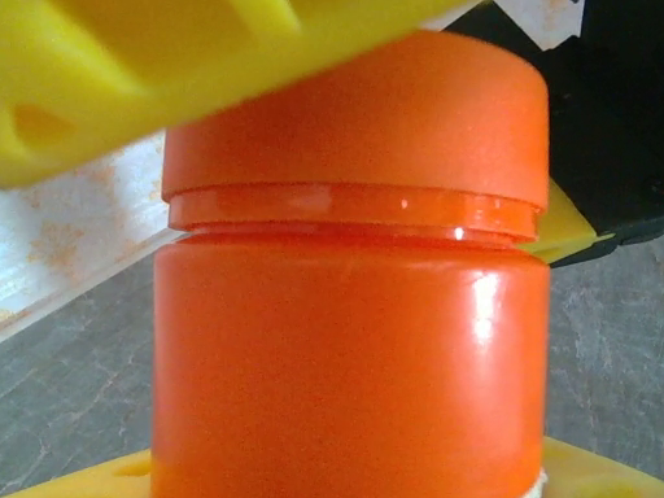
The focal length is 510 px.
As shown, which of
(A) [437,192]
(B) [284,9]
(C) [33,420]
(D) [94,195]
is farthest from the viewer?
(D) [94,195]

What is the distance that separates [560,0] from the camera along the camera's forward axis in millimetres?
584

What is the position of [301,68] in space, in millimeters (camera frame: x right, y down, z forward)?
(-2, -12, 36)

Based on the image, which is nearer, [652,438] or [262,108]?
[262,108]

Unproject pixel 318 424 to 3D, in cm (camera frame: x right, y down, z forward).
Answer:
(-0.1, 1.8, 5.0)

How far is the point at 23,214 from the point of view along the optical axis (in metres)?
0.482

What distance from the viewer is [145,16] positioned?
1.34 inches

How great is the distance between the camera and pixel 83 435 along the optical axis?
37.6 cm

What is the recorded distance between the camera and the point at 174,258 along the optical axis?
0.058m

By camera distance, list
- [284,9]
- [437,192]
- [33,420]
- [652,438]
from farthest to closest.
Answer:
[33,420] → [652,438] → [437,192] → [284,9]

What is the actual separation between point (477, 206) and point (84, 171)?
0.538 m

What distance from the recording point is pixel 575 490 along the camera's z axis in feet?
0.211

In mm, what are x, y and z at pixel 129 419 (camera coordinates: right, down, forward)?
(-156, 131, 385)

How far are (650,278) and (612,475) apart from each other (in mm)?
513

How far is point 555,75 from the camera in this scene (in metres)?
0.108

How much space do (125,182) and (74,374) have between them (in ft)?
0.728

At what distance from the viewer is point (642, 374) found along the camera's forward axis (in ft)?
1.323

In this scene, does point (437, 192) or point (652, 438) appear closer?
point (437, 192)

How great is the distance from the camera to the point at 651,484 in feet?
0.213

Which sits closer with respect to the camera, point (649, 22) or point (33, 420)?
point (649, 22)

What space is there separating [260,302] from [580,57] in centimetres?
9.2

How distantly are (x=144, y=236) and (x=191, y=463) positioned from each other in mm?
580

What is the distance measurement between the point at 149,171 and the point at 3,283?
0.611ft
